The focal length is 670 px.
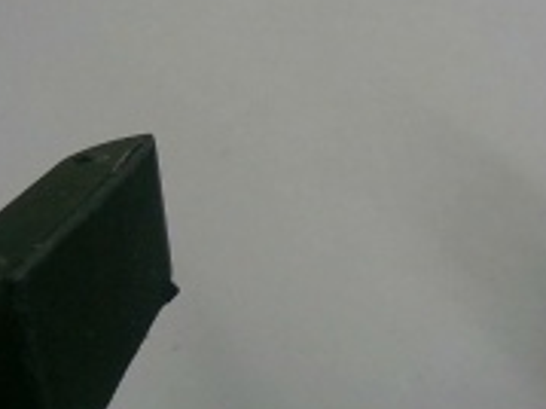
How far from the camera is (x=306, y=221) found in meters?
0.185

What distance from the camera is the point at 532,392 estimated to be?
13.7 centimetres

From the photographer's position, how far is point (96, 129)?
243mm

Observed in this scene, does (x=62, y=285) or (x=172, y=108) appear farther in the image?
(x=172, y=108)

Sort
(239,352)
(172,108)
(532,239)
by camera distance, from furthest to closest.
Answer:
(172,108) > (239,352) > (532,239)

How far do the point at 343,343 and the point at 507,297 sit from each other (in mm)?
42

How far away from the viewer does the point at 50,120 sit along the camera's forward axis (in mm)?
258

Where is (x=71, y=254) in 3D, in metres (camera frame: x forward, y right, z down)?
(0.079, -0.022, 0.006)

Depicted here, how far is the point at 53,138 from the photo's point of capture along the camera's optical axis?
0.252m

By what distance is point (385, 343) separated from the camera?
158 mm

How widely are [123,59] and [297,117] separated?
0.281 ft

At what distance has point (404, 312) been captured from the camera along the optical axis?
0.159 metres

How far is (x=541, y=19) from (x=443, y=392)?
0.351 ft

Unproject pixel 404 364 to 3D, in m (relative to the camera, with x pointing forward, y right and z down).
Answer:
(0.153, 0.031, 0.037)

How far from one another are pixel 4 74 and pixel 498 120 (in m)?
0.204

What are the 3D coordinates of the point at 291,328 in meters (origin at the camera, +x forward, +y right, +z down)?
(0.172, 0.005, 0.032)

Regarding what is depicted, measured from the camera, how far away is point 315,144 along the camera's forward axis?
196mm

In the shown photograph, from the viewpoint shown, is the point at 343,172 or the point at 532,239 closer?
the point at 532,239

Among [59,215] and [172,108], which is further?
[172,108]

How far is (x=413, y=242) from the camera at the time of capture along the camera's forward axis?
16.6 centimetres

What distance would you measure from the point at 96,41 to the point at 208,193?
99mm

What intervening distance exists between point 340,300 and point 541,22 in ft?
0.315

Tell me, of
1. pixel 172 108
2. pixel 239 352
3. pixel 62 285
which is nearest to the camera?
pixel 62 285
